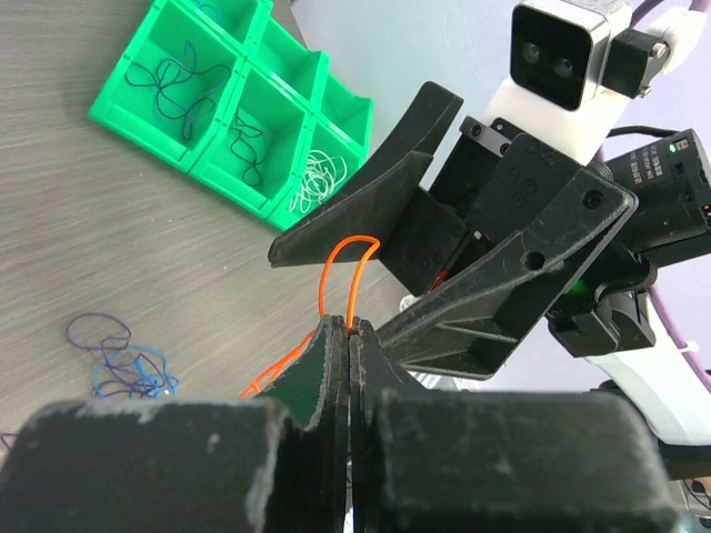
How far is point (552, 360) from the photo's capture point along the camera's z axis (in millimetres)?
843

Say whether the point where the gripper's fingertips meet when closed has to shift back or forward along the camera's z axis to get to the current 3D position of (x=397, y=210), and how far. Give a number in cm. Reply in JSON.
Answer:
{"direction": "forward", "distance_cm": 8.7}

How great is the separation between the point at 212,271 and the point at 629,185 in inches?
18.74

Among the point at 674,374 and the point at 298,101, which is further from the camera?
the point at 298,101

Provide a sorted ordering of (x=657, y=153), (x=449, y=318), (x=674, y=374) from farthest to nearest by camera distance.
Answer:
(x=674, y=374) > (x=657, y=153) > (x=449, y=318)

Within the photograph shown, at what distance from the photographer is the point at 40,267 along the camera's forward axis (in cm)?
42.9

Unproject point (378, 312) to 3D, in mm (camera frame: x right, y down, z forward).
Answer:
(39, 79, 792)

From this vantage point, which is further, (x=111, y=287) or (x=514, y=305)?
(x=111, y=287)

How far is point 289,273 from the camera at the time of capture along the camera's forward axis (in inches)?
26.02

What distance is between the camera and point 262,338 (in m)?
0.601

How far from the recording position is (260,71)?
599 millimetres

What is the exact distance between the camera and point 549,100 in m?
0.203

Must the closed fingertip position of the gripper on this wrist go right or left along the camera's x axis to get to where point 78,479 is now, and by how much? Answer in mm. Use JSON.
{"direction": "left", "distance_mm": 16}

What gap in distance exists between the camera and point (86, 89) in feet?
1.649

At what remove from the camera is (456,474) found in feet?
0.101

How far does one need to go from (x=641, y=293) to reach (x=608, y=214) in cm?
19.3

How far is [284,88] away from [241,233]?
8.61 inches

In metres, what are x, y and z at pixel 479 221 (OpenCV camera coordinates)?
(0.060, -0.023, 0.214)

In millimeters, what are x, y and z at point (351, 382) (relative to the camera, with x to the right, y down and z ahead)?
(-1, 23, 87)

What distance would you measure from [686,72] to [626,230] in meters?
0.487

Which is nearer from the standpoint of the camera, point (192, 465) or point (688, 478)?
point (192, 465)

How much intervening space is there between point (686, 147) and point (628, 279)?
8.4cm

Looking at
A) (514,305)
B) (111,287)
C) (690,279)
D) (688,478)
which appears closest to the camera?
(514,305)

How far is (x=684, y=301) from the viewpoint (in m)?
0.649

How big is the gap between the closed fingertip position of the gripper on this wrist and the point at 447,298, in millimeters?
44

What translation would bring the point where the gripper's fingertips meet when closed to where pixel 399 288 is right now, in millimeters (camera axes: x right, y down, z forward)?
(87, 20, 708)
